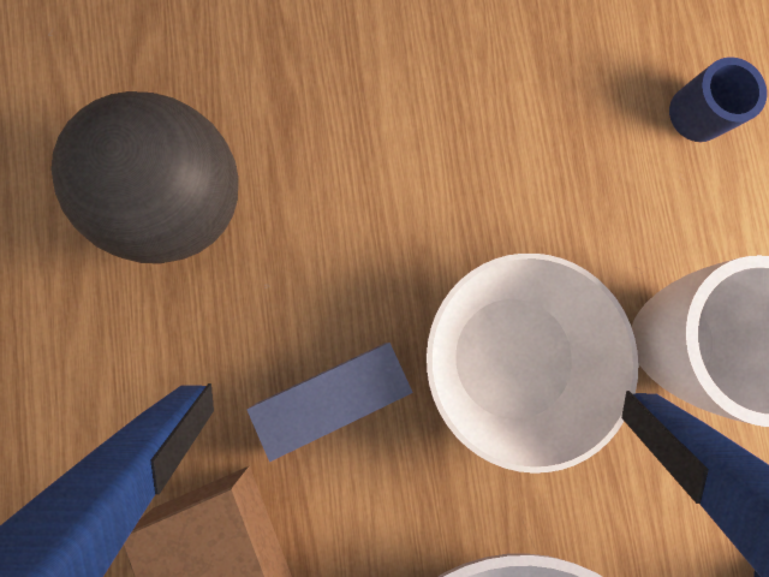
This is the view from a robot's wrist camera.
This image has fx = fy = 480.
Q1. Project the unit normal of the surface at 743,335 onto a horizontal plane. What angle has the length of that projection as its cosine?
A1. Roughly 17°

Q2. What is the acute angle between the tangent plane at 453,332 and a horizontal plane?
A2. Roughly 50°

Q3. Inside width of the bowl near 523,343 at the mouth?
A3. Roughly 0.086 m

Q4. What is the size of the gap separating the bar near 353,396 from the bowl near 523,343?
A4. Roughly 0.010 m

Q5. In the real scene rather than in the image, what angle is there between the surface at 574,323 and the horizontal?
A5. Roughly 51°

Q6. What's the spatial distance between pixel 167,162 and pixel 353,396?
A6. Roughly 0.114 m

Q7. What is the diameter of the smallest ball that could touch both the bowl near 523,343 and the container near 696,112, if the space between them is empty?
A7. Roughly 0.103 m

